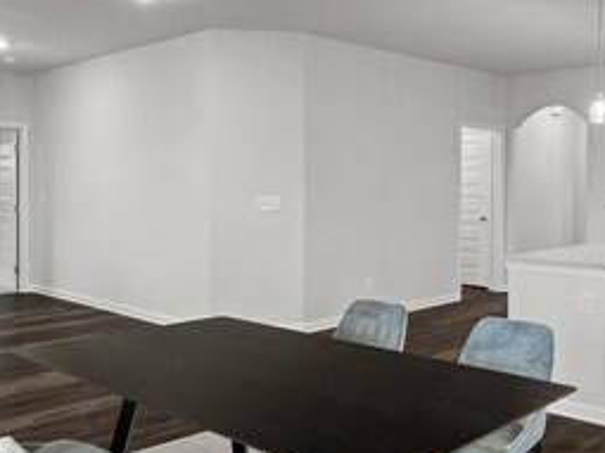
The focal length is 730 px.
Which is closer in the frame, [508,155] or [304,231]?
[304,231]

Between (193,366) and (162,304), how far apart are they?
455 centimetres

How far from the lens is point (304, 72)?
6289 mm

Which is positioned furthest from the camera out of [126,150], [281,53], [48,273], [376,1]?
[48,273]

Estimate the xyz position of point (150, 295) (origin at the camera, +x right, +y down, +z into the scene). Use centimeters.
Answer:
(-135, 63, 717)

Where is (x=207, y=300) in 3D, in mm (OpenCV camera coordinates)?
(-749, 609, 6416)

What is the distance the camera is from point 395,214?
7.11 m

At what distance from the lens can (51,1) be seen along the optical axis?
5518mm

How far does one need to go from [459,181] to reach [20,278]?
5273mm

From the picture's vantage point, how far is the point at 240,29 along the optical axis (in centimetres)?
626

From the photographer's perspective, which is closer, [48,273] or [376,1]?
[376,1]

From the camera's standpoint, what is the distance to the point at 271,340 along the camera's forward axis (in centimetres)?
294

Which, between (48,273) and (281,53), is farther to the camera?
(48,273)

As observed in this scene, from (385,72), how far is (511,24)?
63.5 inches

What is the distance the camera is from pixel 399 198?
7141 mm

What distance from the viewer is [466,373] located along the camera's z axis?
2.34 m

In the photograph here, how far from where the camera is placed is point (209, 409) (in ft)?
6.77

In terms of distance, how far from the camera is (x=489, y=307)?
7.37 meters

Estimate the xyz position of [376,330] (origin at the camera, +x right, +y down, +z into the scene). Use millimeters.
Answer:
(327, 442, 3119)

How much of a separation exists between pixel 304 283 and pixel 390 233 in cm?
119

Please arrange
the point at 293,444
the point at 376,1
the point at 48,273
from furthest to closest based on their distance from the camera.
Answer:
the point at 48,273 > the point at 376,1 > the point at 293,444

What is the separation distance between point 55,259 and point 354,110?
13.1 feet

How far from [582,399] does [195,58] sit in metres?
4.33
